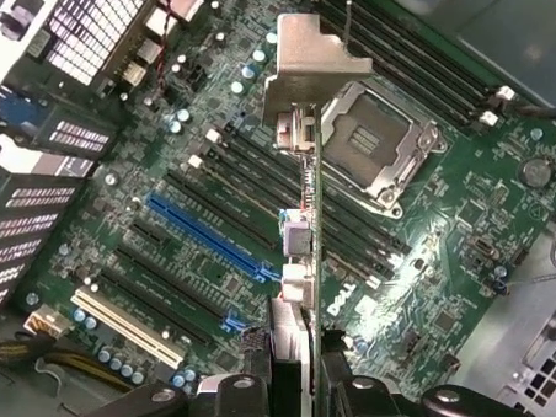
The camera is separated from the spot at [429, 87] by 13.2 in.
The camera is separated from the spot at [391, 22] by 13.1 in.
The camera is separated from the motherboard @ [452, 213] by 13.5 in.
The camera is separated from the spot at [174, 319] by 13.1 in.
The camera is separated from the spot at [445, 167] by 13.5 in.
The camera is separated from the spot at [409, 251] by 13.0 in.
